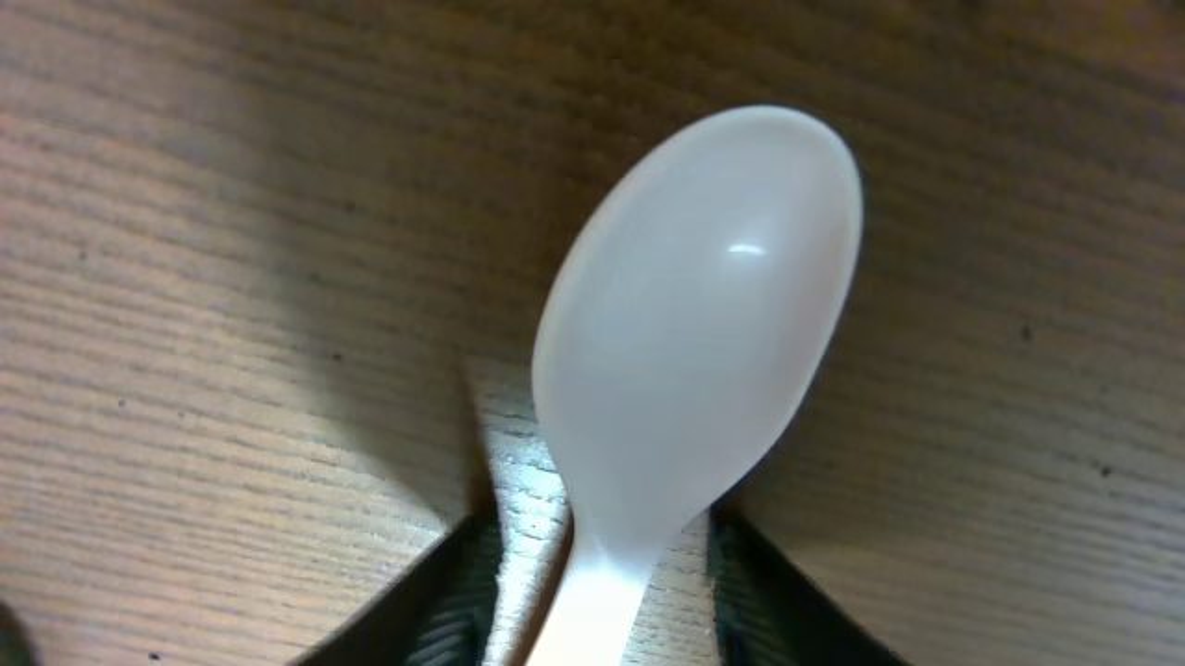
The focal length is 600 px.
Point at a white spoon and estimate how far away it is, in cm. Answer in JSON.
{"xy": [702, 369], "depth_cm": 7.0}
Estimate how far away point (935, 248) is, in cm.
7.2
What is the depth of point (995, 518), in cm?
9.3
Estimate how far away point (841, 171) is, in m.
0.062
